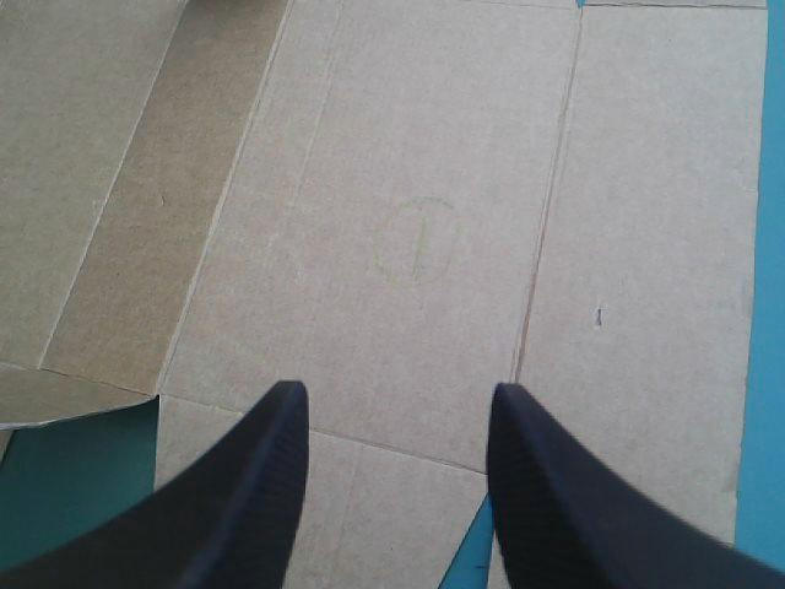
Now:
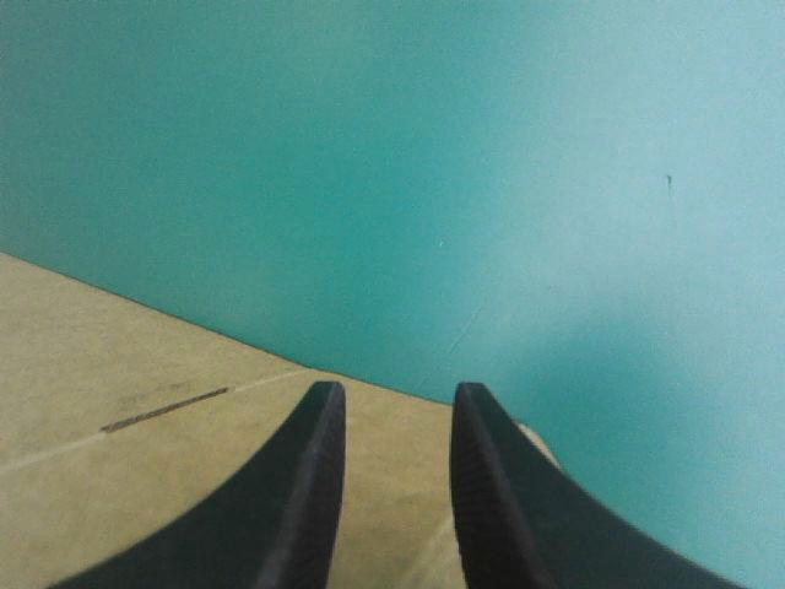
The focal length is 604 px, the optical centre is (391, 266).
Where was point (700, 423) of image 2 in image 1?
[627, 79]
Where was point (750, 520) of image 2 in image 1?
[670, 127]
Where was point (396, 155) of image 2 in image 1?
out of view
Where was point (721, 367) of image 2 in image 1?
[634, 45]
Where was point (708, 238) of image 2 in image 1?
out of view
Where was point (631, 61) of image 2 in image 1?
out of view
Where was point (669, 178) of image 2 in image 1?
out of view
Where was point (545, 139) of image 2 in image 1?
out of view
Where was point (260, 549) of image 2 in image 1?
on the gripper
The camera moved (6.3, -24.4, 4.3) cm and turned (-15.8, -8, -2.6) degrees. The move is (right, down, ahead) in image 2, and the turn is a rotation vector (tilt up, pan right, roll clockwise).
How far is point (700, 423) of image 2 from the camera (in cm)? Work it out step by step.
Same point in image 1: (627, 79)
Lens distortion: small
Corrected for the turn = (627, 79) rotated by (15.8, 8, 2.6) degrees = (789, -134)
Shift in y = -134 - 423 = -557 px
Pixels from centre = -134 - 266 = -400 px
Depth = (focal length * move down - pixels from centre * move ahead) / shift = (604 * (-24.4) - (-400) * 4.3) / (-557) = (-14737.6 - (-1720)) / (-557) = -13017.6 / (-557) = 23.4 cm
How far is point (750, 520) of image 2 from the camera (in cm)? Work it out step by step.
Same point in image 1: (670, 127)
Lens distortion: small
Corrected for the turn = (670, 127) rotated by (15.8, 8, 2.6) degrees = (833, -69)
Shift in y = -69 - 520 = -589 px
Pixels from centre = -69 - 266 = -335 px
Depth = (focal length * move down - pixels from centre * move ahead) / shift = (604 * (-24.4) - (-335) * 4.3) / (-589) = (-14737.6 - (-1440.5)) / (-589) = -13297.1 / (-589) = 22.6 cm
